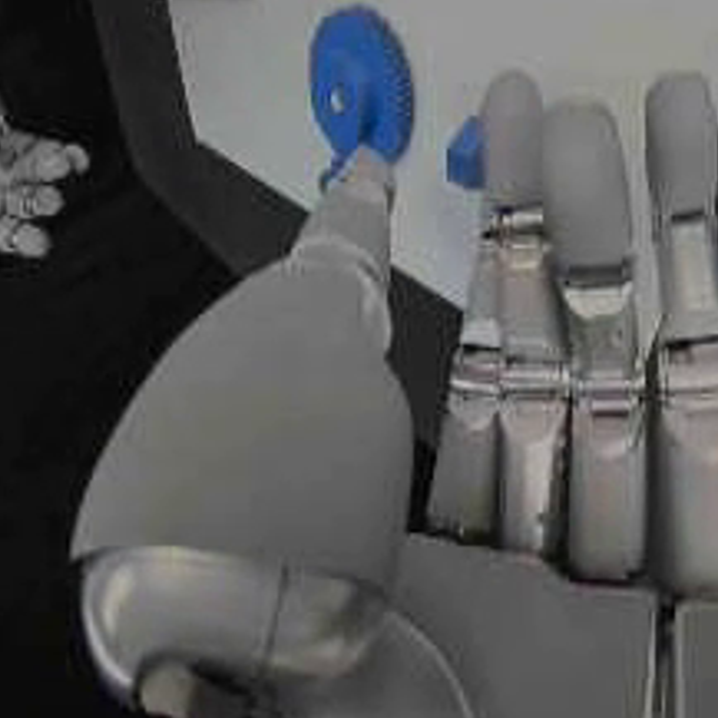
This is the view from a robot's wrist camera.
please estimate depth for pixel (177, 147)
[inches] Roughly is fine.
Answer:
The camera is 16 in from pixel (177, 147).
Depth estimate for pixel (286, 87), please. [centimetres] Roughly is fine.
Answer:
Estimated at 23 cm.
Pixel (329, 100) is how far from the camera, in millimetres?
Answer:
About 183 mm.
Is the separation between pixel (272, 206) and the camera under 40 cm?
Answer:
Yes.
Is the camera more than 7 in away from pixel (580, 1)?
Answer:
No.
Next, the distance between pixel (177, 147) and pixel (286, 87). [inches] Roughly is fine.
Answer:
About 9 in apart.
